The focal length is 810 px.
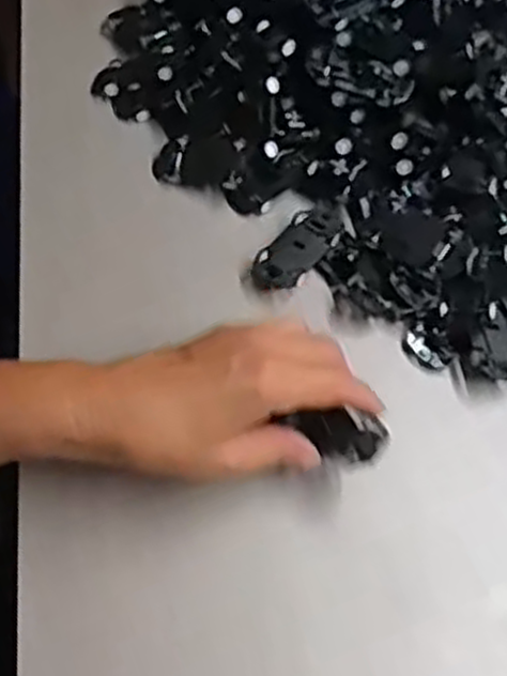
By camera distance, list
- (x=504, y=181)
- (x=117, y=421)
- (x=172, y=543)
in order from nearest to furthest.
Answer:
(x=117, y=421), (x=172, y=543), (x=504, y=181)

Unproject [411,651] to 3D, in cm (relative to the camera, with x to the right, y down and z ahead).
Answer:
(7.7, 15.5, 40.4)

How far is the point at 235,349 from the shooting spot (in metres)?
0.389

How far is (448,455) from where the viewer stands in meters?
0.457

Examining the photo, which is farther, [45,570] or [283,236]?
[283,236]

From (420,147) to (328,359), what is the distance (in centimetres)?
18.3

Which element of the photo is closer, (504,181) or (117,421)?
(117,421)

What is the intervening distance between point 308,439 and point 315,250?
0.449 ft

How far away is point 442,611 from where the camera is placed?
1.353ft

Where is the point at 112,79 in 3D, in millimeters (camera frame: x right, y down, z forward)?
(-102, -184, 591)

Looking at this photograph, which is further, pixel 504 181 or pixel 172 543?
pixel 504 181

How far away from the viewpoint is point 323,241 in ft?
1.710

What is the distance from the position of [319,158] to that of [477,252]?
0.118m

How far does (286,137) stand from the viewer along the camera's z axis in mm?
538

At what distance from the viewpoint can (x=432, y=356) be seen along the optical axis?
492mm

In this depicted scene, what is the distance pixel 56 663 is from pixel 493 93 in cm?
40.4

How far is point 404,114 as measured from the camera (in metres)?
0.526

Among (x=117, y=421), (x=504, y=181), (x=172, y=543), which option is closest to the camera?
(x=117, y=421)

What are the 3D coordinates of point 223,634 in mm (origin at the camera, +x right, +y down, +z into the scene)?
(-16, 150, 403)

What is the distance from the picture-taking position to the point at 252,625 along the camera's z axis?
0.404m

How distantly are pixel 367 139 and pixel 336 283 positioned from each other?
95 millimetres

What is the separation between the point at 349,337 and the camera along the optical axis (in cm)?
50.4

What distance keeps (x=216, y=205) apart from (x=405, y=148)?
12.2 cm
